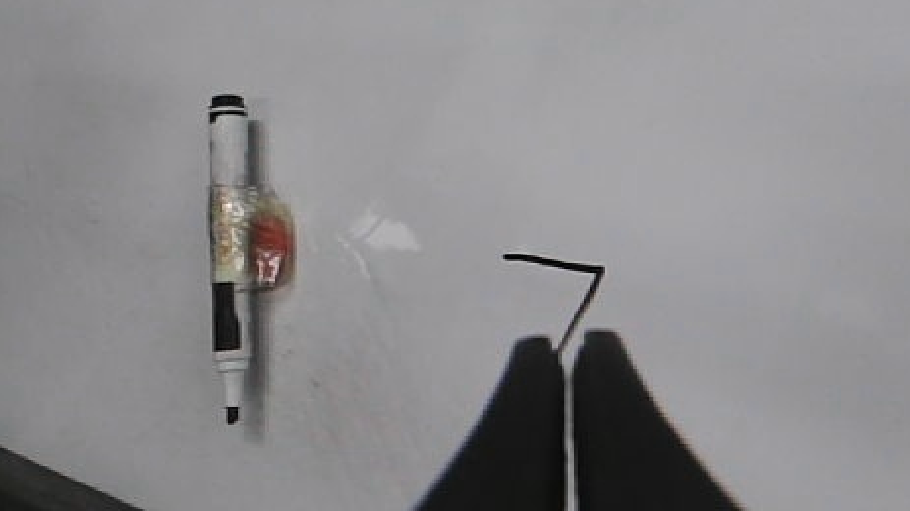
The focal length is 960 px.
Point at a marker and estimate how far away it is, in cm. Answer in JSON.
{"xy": [228, 114], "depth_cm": 42.6}
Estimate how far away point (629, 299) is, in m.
0.35
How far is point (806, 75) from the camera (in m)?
0.32
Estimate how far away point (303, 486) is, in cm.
40.7
